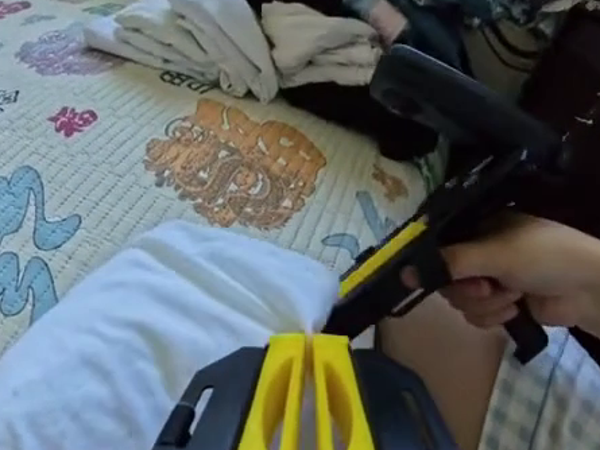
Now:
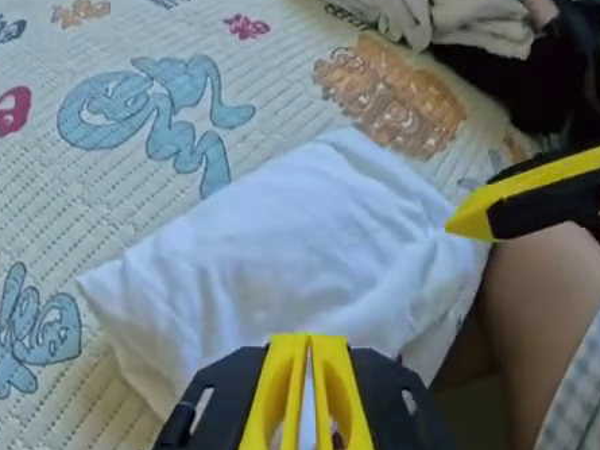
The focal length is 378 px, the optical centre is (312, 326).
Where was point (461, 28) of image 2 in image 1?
[307, 65]
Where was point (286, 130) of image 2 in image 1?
[116, 234]
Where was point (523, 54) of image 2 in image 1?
[371, 79]
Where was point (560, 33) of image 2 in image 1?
[412, 44]
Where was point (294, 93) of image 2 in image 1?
[124, 188]
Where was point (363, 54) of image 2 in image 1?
[202, 121]
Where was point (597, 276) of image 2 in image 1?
hidden
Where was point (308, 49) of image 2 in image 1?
[139, 130]
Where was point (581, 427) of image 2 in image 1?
out of view
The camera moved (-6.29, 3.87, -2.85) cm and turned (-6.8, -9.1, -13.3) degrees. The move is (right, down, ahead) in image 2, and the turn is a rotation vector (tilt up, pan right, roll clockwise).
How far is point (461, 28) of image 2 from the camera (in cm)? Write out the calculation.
In image 1: (307, 65)
Lens distortion: too large to triangulate
Depth by eye: about 37.7 cm
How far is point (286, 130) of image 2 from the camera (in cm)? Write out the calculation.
In image 1: (116, 234)
Lens distortion: too large to triangulate
Depth by eye: about 30.3 cm
